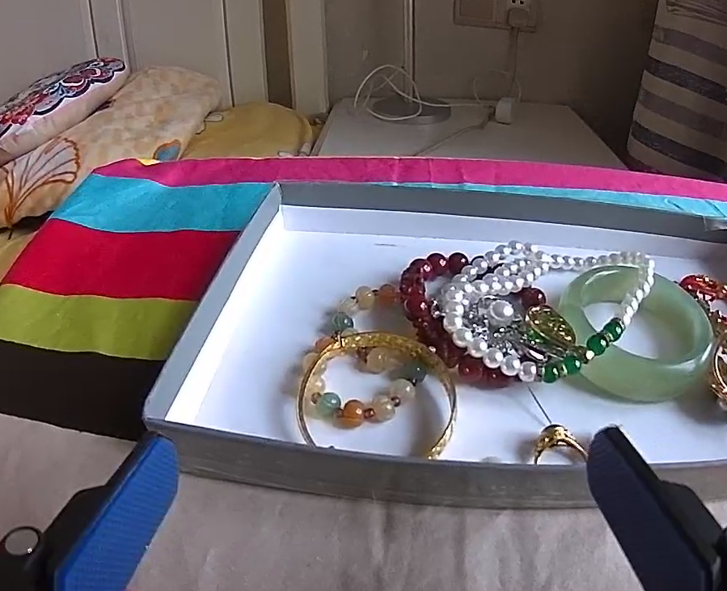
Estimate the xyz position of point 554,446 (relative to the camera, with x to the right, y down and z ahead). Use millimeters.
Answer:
(71, 56, 170)

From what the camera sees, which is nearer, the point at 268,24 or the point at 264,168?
the point at 264,168

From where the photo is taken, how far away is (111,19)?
2.821ft

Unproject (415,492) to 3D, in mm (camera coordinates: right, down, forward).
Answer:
(17, 66, 157)

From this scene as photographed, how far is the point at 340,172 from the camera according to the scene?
0.361m

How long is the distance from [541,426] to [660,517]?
0.109m

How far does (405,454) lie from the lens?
0.564ft

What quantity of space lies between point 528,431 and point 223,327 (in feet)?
0.442

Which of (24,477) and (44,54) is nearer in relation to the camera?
(24,477)

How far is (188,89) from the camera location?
87.5 centimetres

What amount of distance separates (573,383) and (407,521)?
0.304 feet

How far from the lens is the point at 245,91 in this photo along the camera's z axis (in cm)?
96.9

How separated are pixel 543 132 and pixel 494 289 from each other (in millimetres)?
723

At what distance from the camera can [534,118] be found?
2.905 feet

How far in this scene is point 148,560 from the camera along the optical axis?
141mm

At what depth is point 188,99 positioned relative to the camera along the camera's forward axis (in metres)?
0.848

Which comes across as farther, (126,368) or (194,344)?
(126,368)
